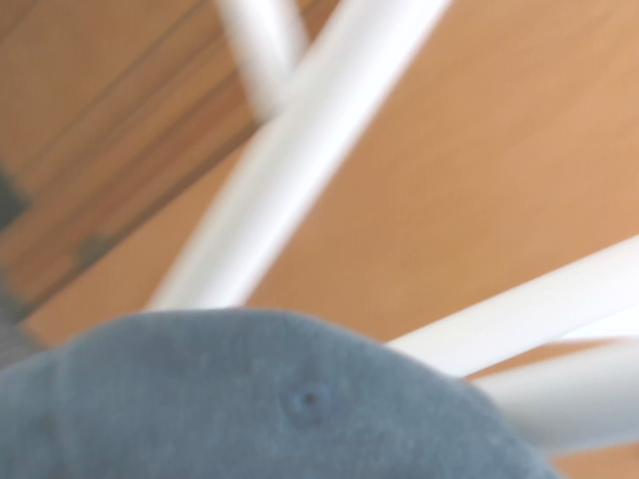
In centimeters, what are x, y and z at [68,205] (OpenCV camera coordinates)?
(-53.9, -7.2, 215.8)

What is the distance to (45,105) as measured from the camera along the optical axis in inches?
81.41

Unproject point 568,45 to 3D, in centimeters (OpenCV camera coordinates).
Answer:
(36.6, -28.5, 144.0)

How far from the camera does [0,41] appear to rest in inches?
79.50

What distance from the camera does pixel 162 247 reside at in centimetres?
208.2

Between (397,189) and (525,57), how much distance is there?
0.308 meters

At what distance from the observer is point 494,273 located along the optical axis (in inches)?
64.45

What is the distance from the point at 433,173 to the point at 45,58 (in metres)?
0.871

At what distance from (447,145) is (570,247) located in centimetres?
26.0

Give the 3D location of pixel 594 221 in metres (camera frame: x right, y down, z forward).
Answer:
(0.438, -0.029, 1.543)

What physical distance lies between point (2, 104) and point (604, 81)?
49.72 inches

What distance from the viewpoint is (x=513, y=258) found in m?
1.615

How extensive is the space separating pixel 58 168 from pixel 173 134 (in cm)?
30.1

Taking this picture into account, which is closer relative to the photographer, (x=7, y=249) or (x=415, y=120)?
(x=415, y=120)

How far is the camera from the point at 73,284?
7.260 ft

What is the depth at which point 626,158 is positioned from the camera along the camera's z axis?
1.481 m

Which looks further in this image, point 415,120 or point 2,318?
point 2,318

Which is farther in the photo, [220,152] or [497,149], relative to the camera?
[220,152]

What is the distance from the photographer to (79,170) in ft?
6.926

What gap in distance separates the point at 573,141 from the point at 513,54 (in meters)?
0.163

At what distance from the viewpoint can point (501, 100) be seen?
59.42 inches
